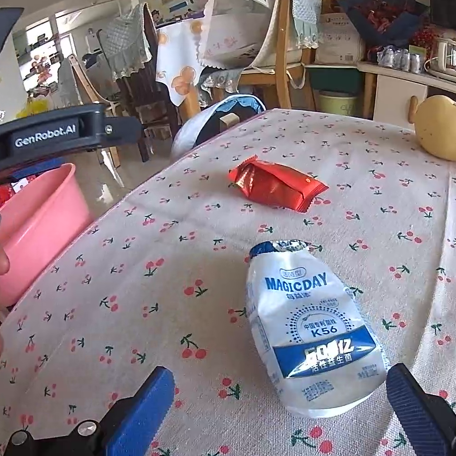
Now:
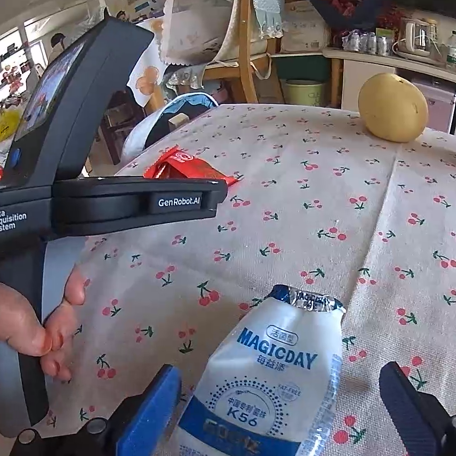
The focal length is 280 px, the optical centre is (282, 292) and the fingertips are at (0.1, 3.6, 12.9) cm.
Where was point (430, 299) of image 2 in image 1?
out of view
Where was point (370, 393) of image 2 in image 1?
out of view
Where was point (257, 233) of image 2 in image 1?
[344, 230]
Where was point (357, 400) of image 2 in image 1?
[448, 377]
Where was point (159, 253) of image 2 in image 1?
[245, 239]
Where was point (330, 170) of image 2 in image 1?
[396, 180]
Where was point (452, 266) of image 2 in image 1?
out of view
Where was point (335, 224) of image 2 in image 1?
[410, 229]
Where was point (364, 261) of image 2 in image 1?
[440, 262]
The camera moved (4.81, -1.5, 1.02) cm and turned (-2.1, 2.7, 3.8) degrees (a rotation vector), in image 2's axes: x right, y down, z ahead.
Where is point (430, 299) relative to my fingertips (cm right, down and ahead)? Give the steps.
Same point in image 1: out of view, so can't triangulate
Estimated depth ~ 14.3 cm
Right of the camera ~ 8.4 cm
Down from the camera ~ 0.4 cm
From the fingertips = (right, down, depth) - fingertips = (8.4, 0.4, 14.3) - (0.1, 3.6, 12.9) = (8.3, -3.2, 1.4) cm
Would the fingertips close on that exact spot? no
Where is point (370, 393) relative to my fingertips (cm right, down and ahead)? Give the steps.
Same point in image 1: out of view, so can't triangulate
Estimated depth ~ 11.8 cm
Right of the camera ~ 4.0 cm
Down from the camera ~ 4.6 cm
From the fingertips = (right, down, depth) - fingertips = (4.0, 4.6, 11.8) - (0.1, 3.6, 12.9) = (3.9, 1.0, -1.1) cm
Would the fingertips close on that exact spot? maybe
